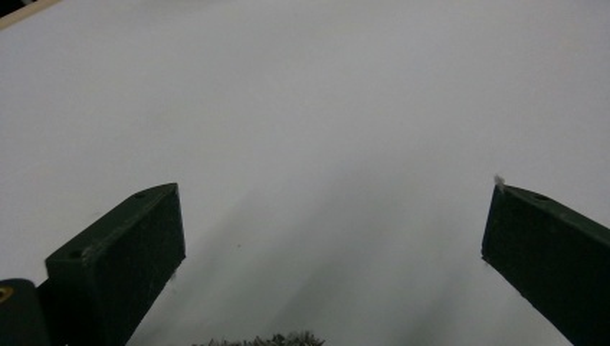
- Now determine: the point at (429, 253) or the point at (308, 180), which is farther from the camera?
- The point at (308, 180)
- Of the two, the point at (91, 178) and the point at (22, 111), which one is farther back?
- The point at (22, 111)
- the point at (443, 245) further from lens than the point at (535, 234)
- Yes
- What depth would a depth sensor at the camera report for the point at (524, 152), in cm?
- Approx. 15.4 centimeters
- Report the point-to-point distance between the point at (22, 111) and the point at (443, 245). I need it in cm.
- Approx. 28.0 centimeters
